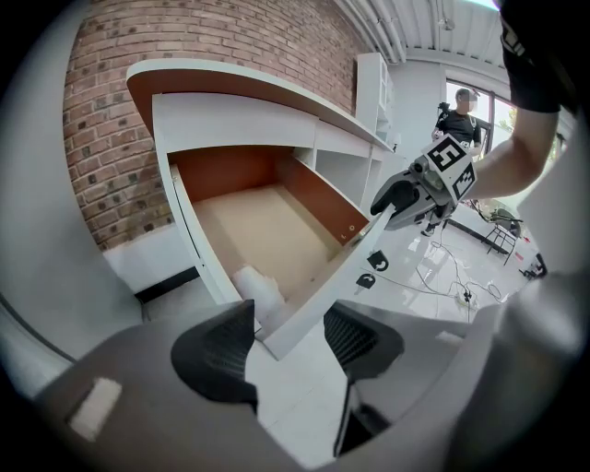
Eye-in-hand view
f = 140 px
Point (263,245) sits 27.5 centimetres from the camera.
Point (357,112) sits 117.9 centimetres from the camera.
Point (179,262) sits 63.1 centimetres from the camera.
